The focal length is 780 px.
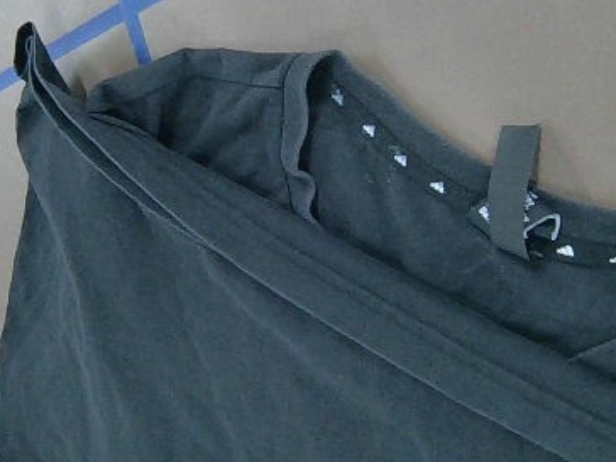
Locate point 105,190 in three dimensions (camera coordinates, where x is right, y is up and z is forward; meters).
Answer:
(-0.112, 0.023, 0.432)

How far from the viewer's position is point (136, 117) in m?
0.41

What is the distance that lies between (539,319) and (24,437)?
353 mm

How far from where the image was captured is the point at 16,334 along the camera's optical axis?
50.0 cm

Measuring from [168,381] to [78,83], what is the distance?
0.571 ft

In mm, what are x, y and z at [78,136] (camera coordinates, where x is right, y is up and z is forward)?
(-118, 49, 400)

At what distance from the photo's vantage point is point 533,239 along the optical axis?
1.021 ft

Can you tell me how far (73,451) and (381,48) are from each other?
1.045 feet

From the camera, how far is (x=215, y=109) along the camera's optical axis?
1.248 ft

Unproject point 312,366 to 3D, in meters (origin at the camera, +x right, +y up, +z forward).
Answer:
(0.002, -0.066, 0.380)

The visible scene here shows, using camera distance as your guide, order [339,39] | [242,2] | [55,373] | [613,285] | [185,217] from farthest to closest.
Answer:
[55,373]
[185,217]
[242,2]
[339,39]
[613,285]

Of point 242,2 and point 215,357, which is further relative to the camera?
point 215,357

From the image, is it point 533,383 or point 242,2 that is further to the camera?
point 242,2

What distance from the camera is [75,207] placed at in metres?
0.45

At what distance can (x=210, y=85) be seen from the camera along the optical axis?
379mm

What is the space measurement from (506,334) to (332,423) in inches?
4.14

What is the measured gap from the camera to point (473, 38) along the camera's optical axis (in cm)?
31.4

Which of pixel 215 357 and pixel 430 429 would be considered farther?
pixel 215 357

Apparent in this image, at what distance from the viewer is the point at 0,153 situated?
19.02 inches

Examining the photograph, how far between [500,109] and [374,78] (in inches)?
2.24

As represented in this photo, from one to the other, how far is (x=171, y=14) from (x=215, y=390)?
0.20m

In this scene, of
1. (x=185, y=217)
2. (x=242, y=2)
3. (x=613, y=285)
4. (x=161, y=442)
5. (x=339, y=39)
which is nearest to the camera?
(x=613, y=285)

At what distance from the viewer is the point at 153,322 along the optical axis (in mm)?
434
